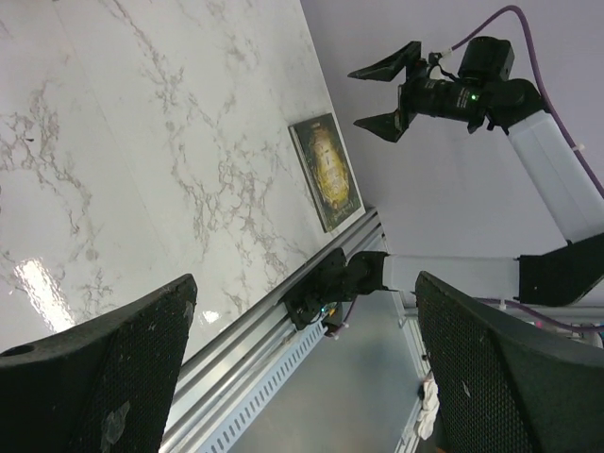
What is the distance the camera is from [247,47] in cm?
62.3

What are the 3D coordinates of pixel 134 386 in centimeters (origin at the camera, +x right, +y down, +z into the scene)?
(-4.4, 4.0, 9.2)

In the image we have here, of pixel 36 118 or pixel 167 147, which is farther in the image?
pixel 167 147

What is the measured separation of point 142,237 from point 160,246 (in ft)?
0.088

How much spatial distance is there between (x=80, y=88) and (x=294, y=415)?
548 millimetres

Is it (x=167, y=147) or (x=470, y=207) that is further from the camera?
(x=470, y=207)

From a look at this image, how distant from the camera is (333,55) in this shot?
32.01 inches

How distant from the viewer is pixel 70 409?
68mm

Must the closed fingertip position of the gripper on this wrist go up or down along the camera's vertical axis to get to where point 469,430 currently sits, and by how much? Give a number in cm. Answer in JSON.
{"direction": "down", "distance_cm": 3.4}

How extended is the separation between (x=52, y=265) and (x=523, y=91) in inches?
23.53

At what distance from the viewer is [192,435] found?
17.77 inches

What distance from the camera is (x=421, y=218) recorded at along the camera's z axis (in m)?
0.868

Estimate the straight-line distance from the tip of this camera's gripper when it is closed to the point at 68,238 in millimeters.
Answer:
330

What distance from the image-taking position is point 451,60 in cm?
70.6

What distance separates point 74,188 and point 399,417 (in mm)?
836

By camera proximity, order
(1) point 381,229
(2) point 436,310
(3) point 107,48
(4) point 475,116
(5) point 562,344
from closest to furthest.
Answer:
(5) point 562,344, (2) point 436,310, (3) point 107,48, (4) point 475,116, (1) point 381,229

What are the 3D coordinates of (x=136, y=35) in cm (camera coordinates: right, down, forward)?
(-21.6, -24.3, 46.1)

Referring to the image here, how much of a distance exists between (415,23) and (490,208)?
0.404m

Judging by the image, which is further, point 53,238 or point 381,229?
point 381,229

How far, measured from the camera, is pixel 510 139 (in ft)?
1.655

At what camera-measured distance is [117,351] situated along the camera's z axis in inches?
3.30

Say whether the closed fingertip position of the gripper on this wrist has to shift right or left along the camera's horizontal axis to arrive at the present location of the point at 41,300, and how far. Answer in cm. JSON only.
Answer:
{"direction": "left", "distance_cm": 25.2}

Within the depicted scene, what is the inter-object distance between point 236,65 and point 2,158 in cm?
36.6

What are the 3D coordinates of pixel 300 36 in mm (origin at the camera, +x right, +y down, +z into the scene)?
(-14, -393, 754)

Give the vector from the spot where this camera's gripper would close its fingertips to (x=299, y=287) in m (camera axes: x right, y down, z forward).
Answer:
(-0.012, 0.084, 0.487)

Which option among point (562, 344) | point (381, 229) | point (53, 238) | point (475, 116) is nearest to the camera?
point (562, 344)

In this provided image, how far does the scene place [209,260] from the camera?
1.665ft
